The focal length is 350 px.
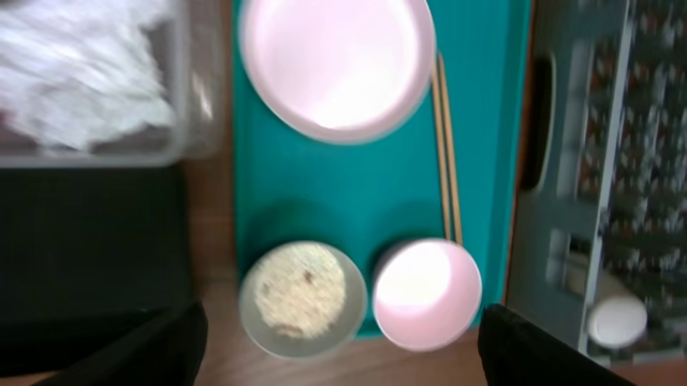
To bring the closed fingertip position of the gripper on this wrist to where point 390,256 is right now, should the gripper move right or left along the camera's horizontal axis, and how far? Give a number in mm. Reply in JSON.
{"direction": "right", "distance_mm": 48}

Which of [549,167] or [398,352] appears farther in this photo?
[398,352]

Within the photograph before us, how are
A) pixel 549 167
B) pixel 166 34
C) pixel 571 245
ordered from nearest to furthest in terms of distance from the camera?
1. pixel 166 34
2. pixel 571 245
3. pixel 549 167

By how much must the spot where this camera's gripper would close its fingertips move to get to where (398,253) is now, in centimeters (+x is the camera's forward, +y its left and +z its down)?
(25.2, -5.5, 2.5)

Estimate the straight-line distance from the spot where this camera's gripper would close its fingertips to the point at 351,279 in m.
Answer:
0.274

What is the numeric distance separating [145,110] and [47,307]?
21.3cm

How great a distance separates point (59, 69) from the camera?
10.71 inches

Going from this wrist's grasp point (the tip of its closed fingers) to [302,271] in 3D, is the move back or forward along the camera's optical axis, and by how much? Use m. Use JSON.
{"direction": "forward", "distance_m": 0.270}

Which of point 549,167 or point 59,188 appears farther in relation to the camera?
point 549,167

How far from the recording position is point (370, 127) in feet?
1.174

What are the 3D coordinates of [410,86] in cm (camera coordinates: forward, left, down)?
(36.3, -6.9, -11.3)

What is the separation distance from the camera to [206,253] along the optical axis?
356 mm

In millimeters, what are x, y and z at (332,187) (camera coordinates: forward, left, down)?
(371, 13, -8)

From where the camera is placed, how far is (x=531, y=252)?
15.79 inches

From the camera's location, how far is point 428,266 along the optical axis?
391mm

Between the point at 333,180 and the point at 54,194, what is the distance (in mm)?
261

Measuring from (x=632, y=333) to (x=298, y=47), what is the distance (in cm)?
43.2

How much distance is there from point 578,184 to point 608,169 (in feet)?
0.103

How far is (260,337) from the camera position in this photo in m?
0.336

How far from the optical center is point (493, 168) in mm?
405

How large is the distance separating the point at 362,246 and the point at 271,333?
13.1 cm

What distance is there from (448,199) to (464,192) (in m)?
0.022

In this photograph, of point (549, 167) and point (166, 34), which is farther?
point (549, 167)

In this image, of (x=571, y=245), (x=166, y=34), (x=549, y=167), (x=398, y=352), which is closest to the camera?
(x=166, y=34)

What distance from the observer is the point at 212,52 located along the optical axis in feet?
1.057

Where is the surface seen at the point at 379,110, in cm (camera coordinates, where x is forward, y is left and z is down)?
(36.4, -3.6, -8.7)

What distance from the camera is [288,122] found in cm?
32.8
